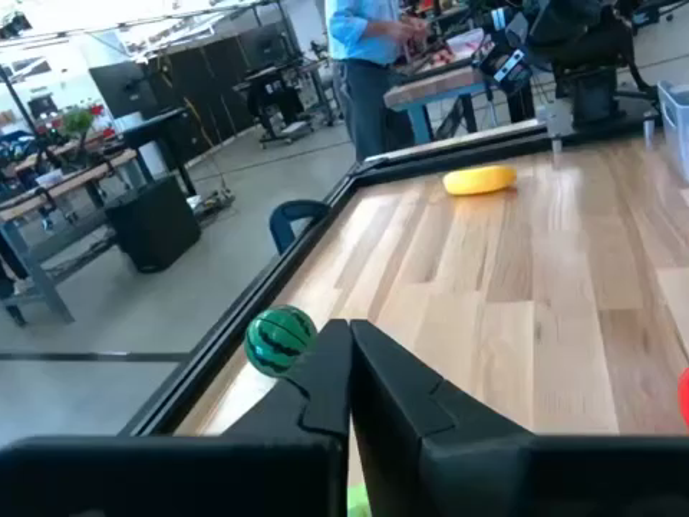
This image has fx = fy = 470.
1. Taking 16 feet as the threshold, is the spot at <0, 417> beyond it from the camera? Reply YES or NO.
NO
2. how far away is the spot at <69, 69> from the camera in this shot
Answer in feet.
14.6 feet
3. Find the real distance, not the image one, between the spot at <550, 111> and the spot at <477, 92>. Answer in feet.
3.5 feet
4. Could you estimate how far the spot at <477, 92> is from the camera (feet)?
5.5 feet
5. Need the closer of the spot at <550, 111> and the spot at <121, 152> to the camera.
the spot at <550, 111>
